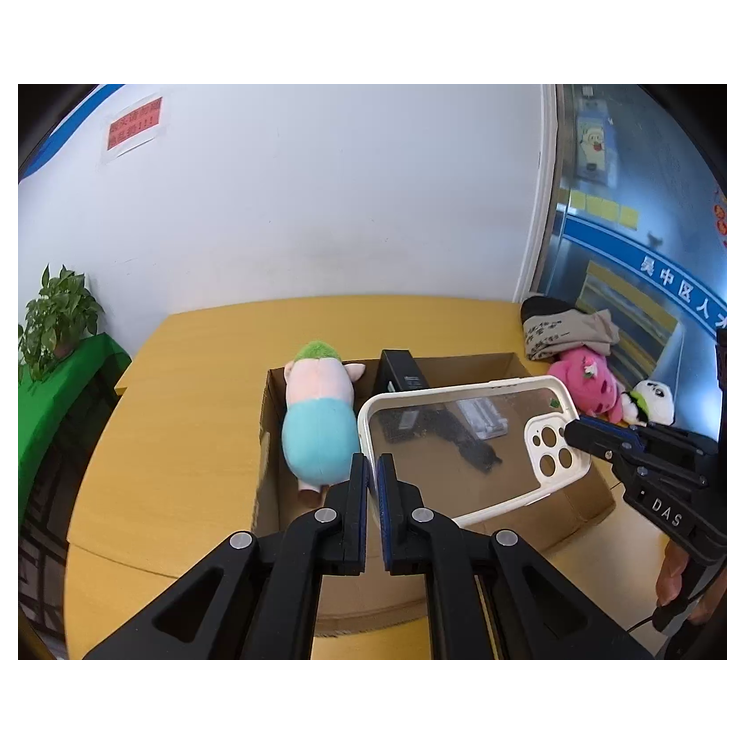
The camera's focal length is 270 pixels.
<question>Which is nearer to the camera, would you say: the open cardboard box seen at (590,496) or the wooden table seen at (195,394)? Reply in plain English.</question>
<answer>Pretty sure it's the open cardboard box.</answer>
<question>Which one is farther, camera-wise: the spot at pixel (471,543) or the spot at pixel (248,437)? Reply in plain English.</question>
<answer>The spot at pixel (248,437) is further away.</answer>
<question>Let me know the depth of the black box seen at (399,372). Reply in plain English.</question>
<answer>14.5 inches.</answer>
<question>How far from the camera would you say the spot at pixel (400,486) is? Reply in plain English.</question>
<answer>Around 3.8 inches.</answer>
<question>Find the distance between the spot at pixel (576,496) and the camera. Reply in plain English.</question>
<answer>The depth is 12.2 inches.</answer>
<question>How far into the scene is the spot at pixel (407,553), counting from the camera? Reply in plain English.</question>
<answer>Somewhere near 2.7 inches.</answer>
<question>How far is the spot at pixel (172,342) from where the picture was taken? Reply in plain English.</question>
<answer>24.1 inches from the camera.</answer>
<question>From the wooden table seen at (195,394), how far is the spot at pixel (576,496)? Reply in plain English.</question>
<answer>The distance is about 27.7 inches.</answer>
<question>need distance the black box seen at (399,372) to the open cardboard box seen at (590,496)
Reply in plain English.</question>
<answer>It comes to 13.9 inches.</answer>
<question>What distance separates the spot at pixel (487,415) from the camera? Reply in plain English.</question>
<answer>Roughly 6.1 inches.</answer>
